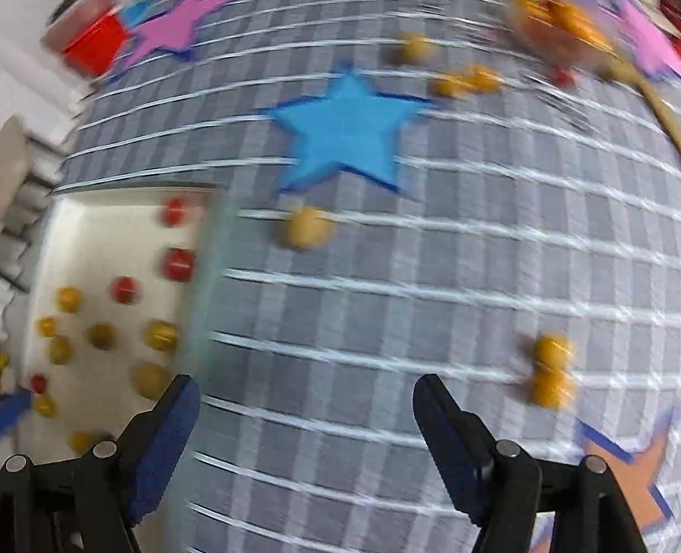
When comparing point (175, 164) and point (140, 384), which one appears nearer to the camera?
point (140, 384)

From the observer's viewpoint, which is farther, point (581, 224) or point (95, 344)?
point (95, 344)

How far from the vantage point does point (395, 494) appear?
0.168 m

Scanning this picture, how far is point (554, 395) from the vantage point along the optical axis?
0.495ft

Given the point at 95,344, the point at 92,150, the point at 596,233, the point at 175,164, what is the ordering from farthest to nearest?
the point at 92,150, the point at 175,164, the point at 95,344, the point at 596,233

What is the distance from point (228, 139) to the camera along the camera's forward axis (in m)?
0.245

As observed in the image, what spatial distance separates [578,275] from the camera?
177 millimetres

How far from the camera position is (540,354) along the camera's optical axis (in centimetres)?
16.3

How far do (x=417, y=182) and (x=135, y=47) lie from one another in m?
0.427

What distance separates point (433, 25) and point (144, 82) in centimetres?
31.0

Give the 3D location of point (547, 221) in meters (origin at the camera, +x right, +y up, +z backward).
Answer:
(0.133, 0.036, -0.188)

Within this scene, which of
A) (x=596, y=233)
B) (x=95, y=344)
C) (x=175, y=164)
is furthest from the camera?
(x=175, y=164)

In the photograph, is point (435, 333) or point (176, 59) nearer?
point (435, 333)

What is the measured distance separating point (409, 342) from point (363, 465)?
0.077 metres

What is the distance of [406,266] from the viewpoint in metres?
0.198

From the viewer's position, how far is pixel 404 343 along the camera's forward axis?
0.621ft

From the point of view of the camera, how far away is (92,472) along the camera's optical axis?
5.3cm

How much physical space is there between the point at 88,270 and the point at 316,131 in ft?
0.753

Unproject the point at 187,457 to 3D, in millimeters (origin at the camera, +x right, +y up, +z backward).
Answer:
(-103, -125, -194)

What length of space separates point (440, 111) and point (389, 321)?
0.499ft

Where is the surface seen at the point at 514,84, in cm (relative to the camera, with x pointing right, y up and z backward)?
(14.0, 15.0, -21.2)

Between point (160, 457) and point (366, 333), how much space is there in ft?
0.457

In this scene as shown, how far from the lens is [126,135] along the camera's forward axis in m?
0.277
